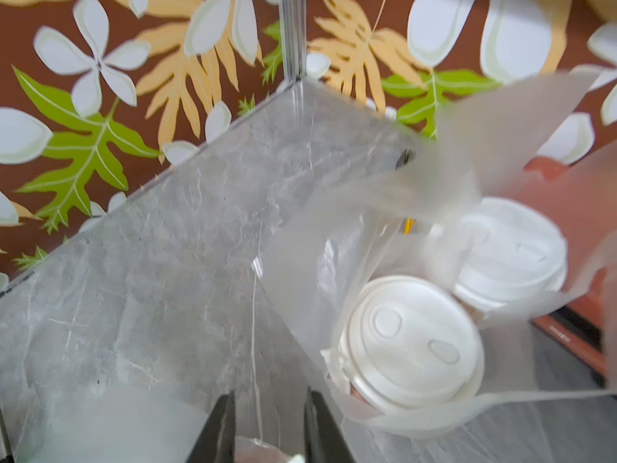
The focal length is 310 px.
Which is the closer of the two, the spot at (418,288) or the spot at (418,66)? the spot at (418,288)
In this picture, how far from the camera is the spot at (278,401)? 346 millimeters
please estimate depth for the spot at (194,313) 397 millimeters
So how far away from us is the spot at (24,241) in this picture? 445 millimeters
